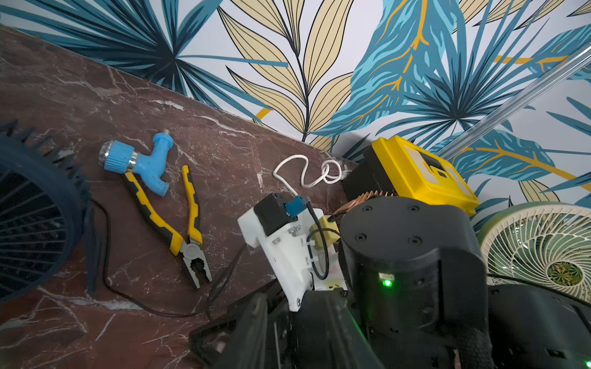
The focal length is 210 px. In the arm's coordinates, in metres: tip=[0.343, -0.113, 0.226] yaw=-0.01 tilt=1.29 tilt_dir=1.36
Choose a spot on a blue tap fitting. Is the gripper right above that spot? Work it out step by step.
Blue tap fitting: pixel (143, 163)
Going straight down, the gripper lands at: (203, 345)
Error right in the image ≈ -0.124 m
Error up in the image ≈ 0.185 m
Image right, in the arm's axes = (cos(yaw), sin(yaw)) = (cos(-0.01), sin(-0.01)) = (1.000, -0.010)
Image up, in the arm's axes = (-sin(yaw), cos(yaw)) = (0.010, 1.000)
Move = error right × image right + error up × image up = -0.124 × (1.000, -0.010) + 0.185 × (0.010, 1.000) = (-0.122, 0.186) m
New position = tip + move = (0.343, -0.113) + (-0.122, 0.186) = (0.221, 0.073) m
Distance to move = √((-0.122)² + 0.186²) = 0.222 m
Lined up (within 0.02 m)? 0.222 ≥ 0.02, so no
